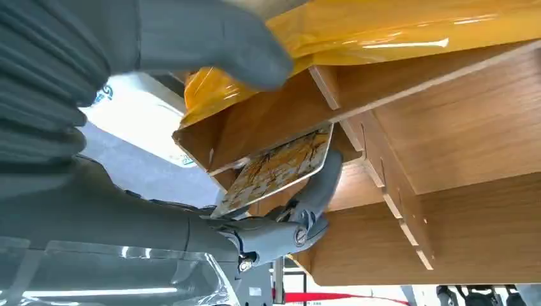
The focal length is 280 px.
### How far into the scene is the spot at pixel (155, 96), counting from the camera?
19.7cm

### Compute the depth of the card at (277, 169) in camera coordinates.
12.1cm

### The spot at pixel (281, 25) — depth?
12.1cm

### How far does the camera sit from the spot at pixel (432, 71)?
10.0cm

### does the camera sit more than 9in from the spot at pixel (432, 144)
no

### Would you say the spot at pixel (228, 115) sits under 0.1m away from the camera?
no

